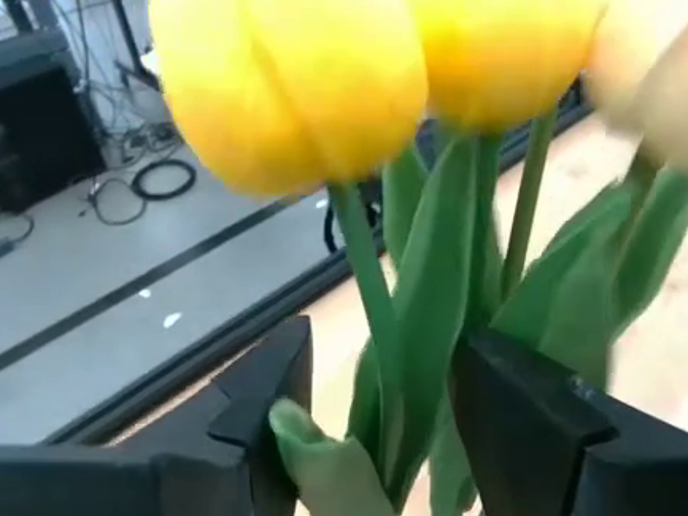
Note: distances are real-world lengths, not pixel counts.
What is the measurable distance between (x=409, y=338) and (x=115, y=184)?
2.47 m

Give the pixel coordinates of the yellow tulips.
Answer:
(377, 310)

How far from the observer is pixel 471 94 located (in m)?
0.07

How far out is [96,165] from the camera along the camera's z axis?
237.6 centimetres

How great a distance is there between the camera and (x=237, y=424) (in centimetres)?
6.3

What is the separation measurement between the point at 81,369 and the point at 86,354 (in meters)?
0.05

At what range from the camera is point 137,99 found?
2.98 m

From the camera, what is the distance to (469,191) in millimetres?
82

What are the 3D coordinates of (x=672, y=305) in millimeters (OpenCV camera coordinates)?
(266, 39, 421)

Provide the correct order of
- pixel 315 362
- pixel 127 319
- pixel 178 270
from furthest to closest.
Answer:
pixel 178 270
pixel 127 319
pixel 315 362

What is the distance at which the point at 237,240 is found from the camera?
1.94 metres

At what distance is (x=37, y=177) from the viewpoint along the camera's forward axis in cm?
219.4

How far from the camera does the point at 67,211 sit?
215.8cm

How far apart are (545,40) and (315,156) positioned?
0.04m

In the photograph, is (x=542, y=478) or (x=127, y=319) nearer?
(x=542, y=478)

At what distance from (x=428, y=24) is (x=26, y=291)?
2087mm

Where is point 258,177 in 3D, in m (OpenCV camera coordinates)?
(-0.012, -0.011, 0.069)

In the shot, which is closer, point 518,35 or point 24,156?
point 518,35
